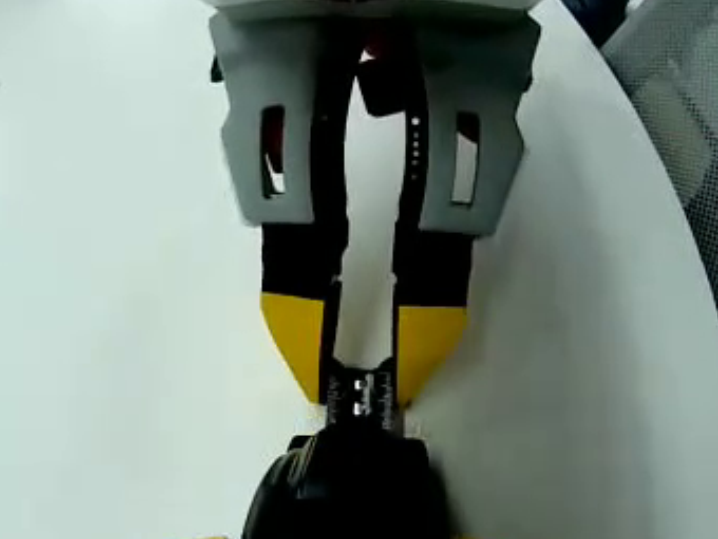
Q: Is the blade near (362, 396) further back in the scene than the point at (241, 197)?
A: Yes
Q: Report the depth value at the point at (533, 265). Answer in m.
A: Depth: 0.198 meters.
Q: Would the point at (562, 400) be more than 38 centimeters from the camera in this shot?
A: No
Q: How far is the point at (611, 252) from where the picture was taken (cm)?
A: Its depth is about 20.0 centimeters.
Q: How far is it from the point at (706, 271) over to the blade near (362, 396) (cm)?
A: The distance is about 22.0 centimeters.
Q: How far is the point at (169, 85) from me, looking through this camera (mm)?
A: About 286 millimeters from the camera.
